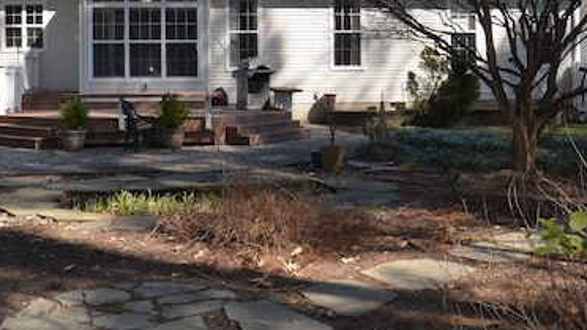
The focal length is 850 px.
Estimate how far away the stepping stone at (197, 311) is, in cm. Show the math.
Opposite edges: (162, 314), (222, 304)
Physical span: about 33.7 cm
Span in the image = sqrt((222 - 162)^2 + (314 - 304)^2) = 61 px
Depth = focal length * physical span / span in the image = 850 * 33.7 / 61 = 469.6 cm
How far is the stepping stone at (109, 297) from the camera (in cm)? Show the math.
Opposite edges: (83, 299), (130, 293)
Physical span: about 27.1 cm
Span in the image = sqrt((130 - 83)^2 + (299 - 293)^2) = 47 px
Depth = focal length * physical span / span in the image = 850 * 27.1 / 47 = 490.1 cm
